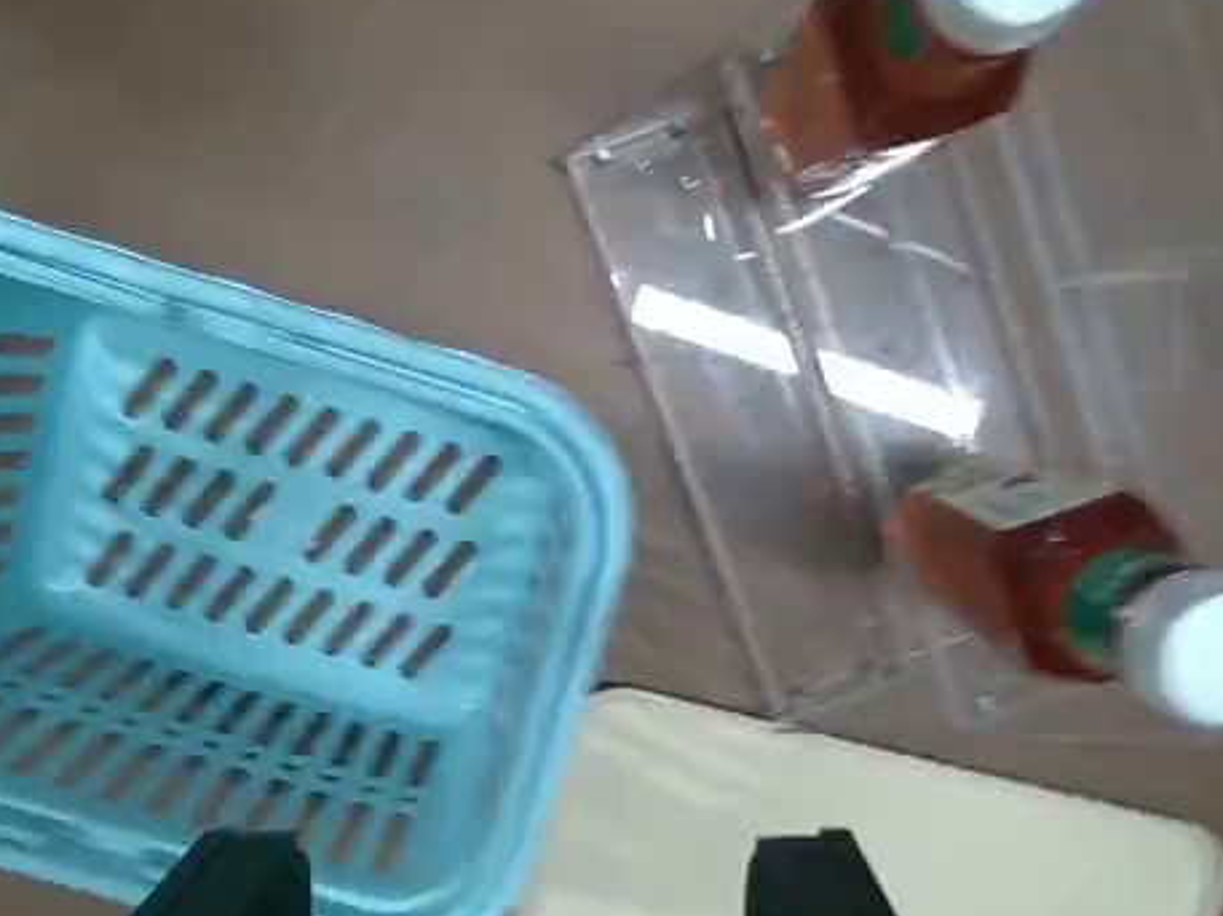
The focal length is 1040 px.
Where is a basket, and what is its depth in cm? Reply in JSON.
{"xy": [127, 553], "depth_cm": 54.8}
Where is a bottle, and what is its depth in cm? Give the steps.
Position in the image: (1061, 571)
Edges: (1047, 673), (1154, 512)
Apparent size = √((1154 − 1047)² + (673 − 512)²) = 193 px
True size ≈ 6.4 cm
Distance from the camera = focal length × true size / apparent size = 1040 × 6.4 / 193 = 34.5 cm
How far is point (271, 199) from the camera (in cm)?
52.0
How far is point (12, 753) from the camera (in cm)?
42.5
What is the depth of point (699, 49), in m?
0.51
